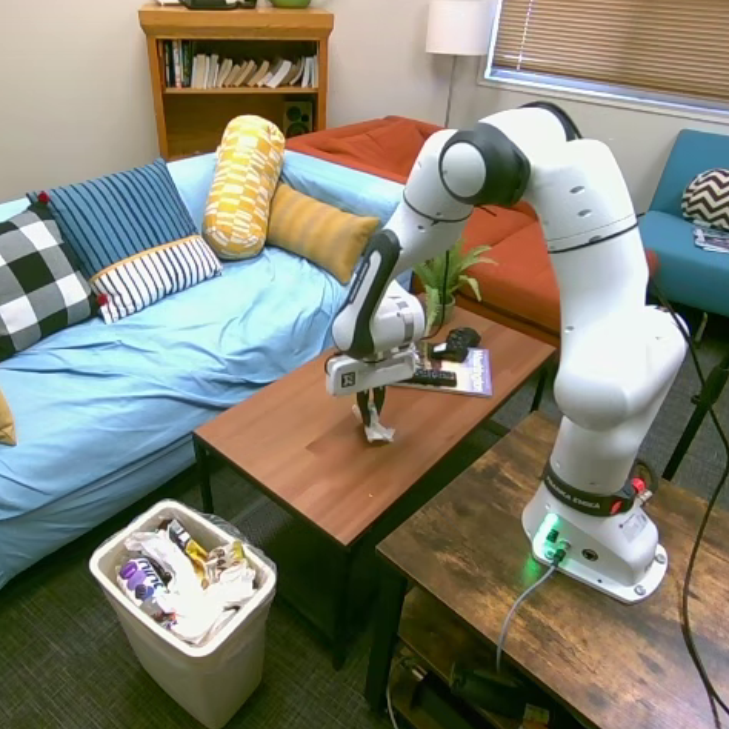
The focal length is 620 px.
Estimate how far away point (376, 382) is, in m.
1.266
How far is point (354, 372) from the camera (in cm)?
123.7
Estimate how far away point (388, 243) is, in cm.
96.1
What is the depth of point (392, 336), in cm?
108.1
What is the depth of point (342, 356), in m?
1.222
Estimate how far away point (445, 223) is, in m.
0.925
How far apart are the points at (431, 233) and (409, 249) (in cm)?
4.1
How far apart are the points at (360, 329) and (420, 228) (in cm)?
20.3
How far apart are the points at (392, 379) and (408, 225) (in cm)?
41.6
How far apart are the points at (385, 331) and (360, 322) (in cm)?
5.5
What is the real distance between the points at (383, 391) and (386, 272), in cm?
38.0
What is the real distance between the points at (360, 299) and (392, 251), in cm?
11.0
